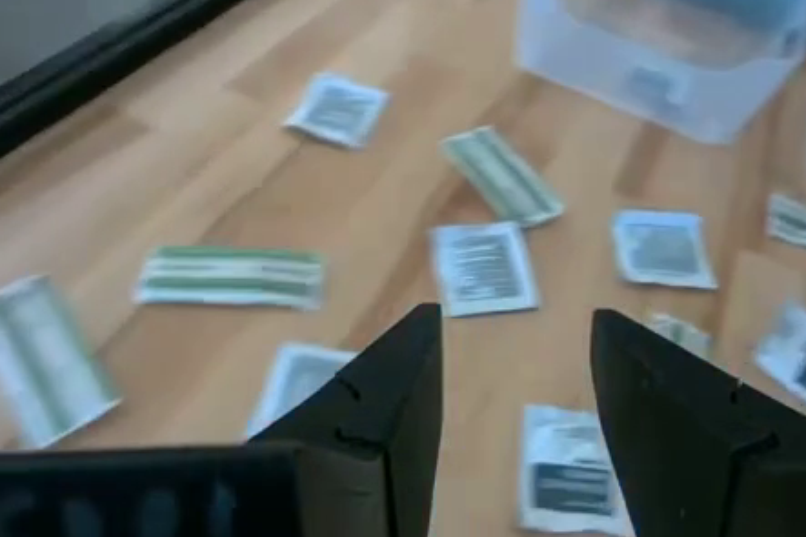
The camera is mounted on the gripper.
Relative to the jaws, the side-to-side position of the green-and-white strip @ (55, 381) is 19.6 cm left.
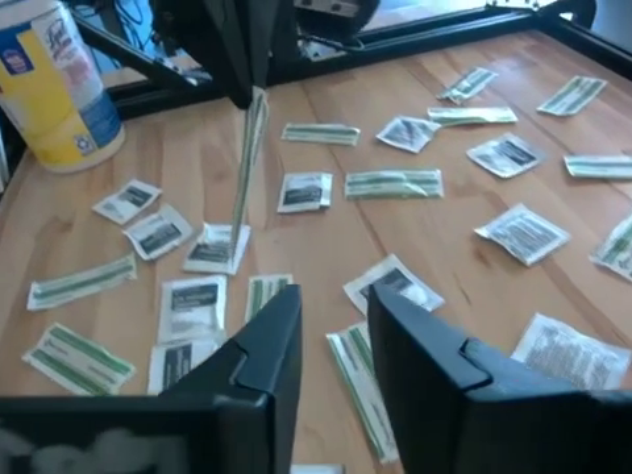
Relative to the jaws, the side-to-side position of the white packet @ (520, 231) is 16.4 cm right.
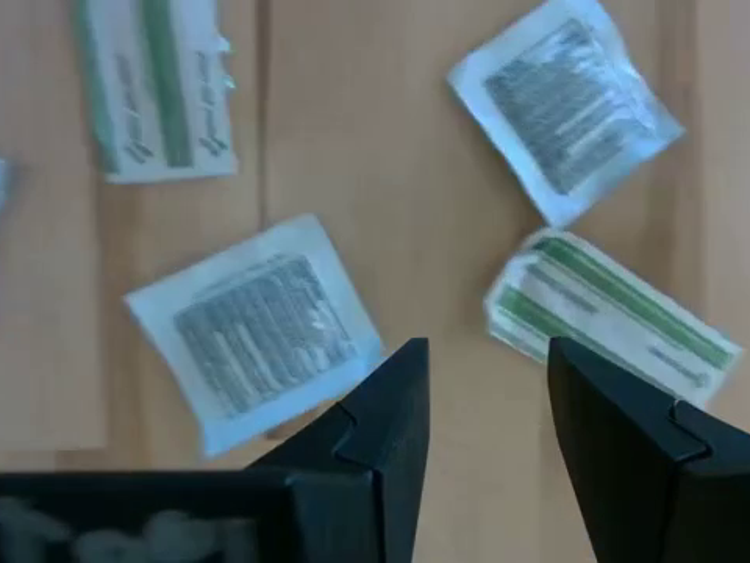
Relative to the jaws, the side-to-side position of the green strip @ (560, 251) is 2.3 cm right.
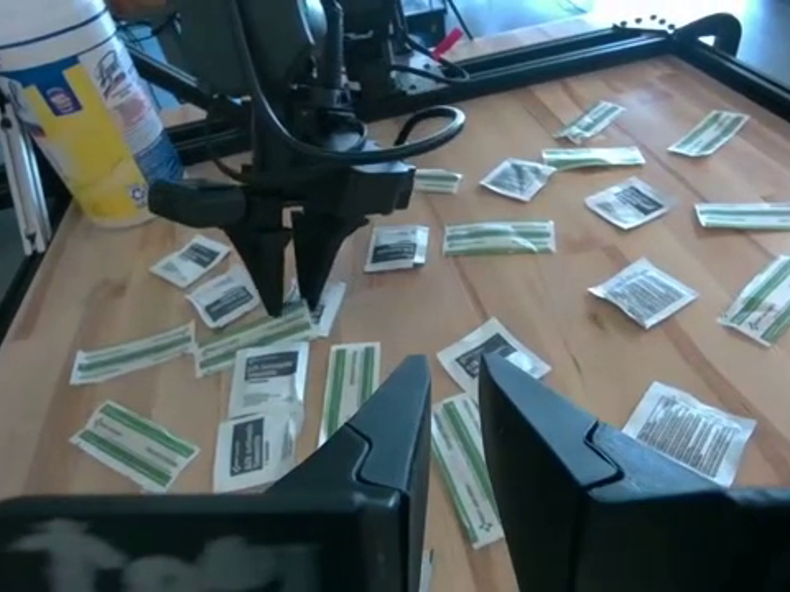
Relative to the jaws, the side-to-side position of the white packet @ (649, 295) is 15.1 cm right.
